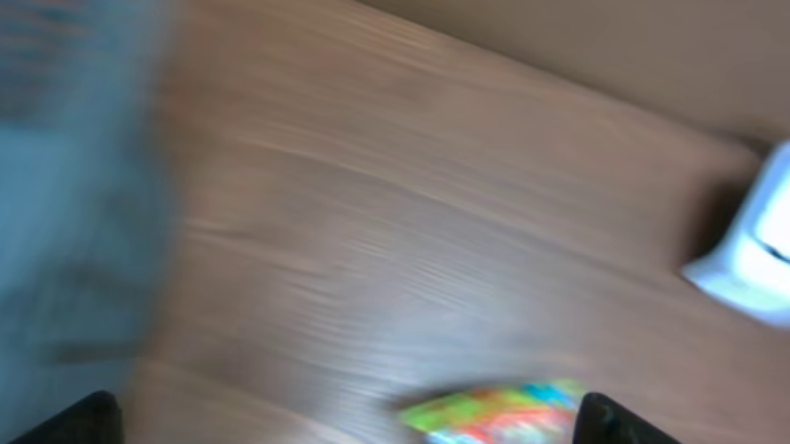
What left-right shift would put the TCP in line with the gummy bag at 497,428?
Laterally, the gummy bag at 497,428 lies away from the gripper tips by 111 mm to the right.
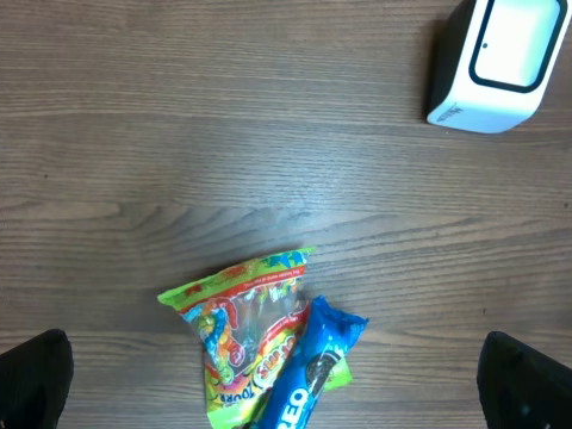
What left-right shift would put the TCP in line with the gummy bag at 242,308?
Laterally, the gummy bag at 242,308 lies away from the gripper tips by 23 mm to the left.
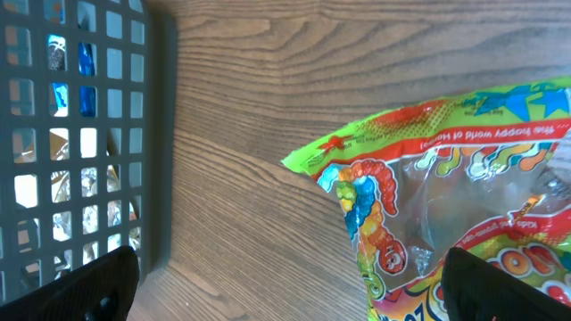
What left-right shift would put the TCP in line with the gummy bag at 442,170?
Laterally, the gummy bag at 442,170 lies away from the gripper tips by 73 mm to the right.
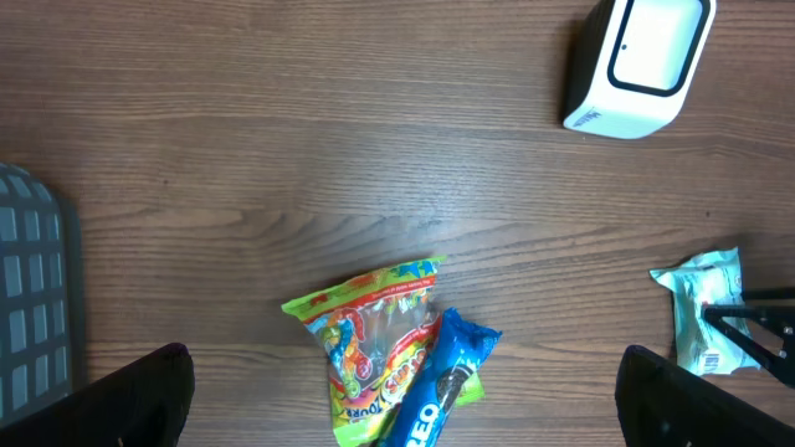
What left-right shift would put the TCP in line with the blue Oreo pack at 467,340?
Laterally, the blue Oreo pack at 467,340 lies away from the gripper tips by 58 mm to the right.
